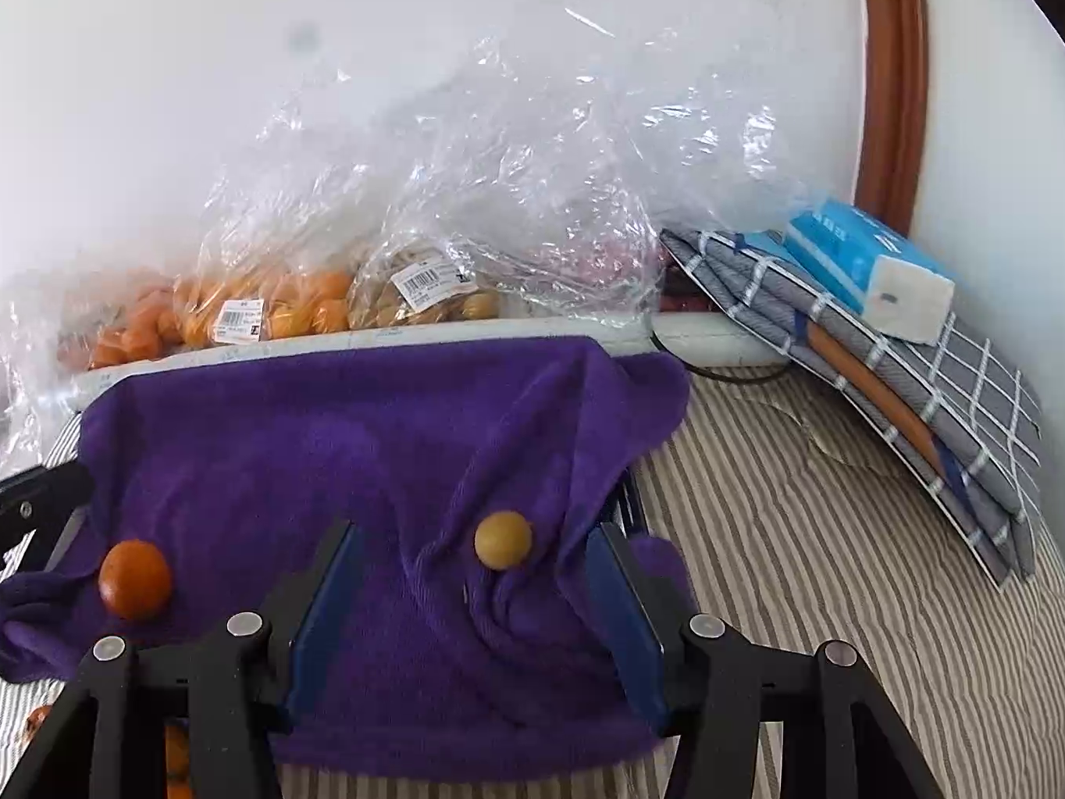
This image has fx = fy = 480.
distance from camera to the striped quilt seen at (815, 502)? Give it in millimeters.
203
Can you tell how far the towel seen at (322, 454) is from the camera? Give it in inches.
10
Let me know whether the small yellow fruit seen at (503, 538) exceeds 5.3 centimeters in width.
No
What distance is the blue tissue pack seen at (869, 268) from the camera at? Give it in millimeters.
225
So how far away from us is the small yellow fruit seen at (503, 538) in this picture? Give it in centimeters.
19
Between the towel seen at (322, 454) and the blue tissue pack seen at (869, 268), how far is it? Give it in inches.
14
